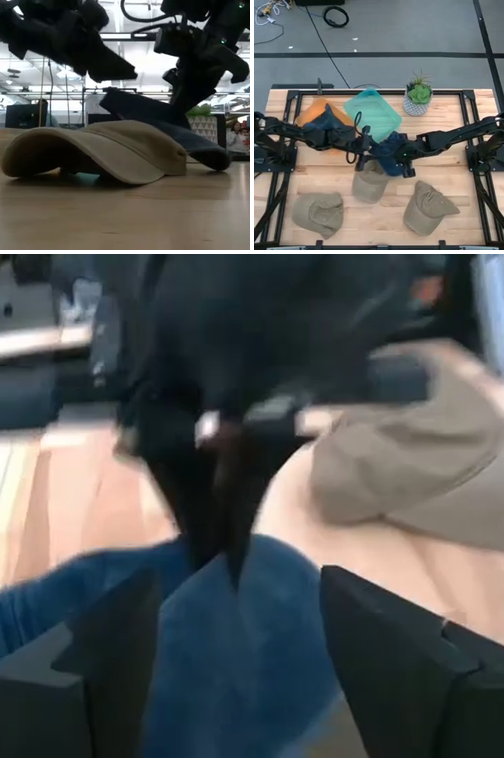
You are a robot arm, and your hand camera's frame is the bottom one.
[request] How far is the blue hat near (231, 621) from the end of the gripper fingers in cm?
[reply] 7.2 cm
